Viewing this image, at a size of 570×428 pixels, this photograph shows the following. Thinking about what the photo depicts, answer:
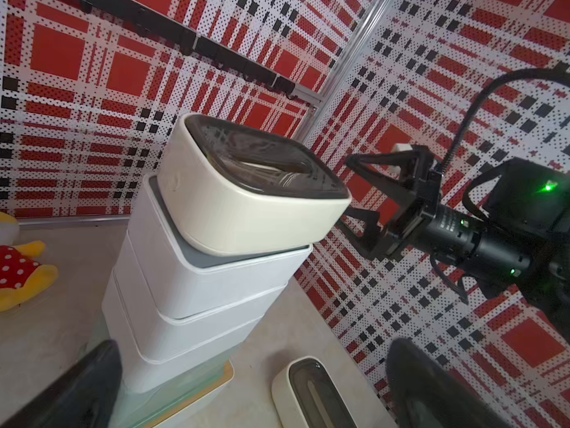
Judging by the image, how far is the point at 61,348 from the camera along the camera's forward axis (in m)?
0.42

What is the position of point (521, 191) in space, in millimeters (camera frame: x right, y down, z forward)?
(222, -22, 291)

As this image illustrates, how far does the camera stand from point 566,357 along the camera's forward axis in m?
0.60

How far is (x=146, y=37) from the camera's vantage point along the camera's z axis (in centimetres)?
46.7

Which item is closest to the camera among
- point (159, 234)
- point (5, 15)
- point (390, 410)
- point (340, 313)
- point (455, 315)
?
point (159, 234)

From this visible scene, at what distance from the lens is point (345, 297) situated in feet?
2.88

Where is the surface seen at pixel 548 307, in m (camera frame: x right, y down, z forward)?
(0.242, 0.080, 0.292)

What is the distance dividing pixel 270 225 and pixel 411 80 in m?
0.70

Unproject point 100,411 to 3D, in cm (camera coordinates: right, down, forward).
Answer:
(-5.7, 5.7, 8.2)

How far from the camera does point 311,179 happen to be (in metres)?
0.28

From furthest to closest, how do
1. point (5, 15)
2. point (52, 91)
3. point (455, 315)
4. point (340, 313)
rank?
point (340, 313), point (455, 315), point (52, 91), point (5, 15)

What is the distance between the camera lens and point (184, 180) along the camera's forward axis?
0.669ft

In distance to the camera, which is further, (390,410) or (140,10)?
(390,410)

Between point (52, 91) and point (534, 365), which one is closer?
point (52, 91)

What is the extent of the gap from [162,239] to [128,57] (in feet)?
1.42

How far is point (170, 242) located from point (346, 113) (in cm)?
75.9

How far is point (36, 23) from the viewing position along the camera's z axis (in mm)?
361

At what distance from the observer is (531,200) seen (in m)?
0.28

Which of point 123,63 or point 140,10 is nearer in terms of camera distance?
point 140,10

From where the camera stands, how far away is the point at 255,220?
0.21m

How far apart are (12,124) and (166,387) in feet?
1.63

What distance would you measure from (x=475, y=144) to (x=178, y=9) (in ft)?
2.23
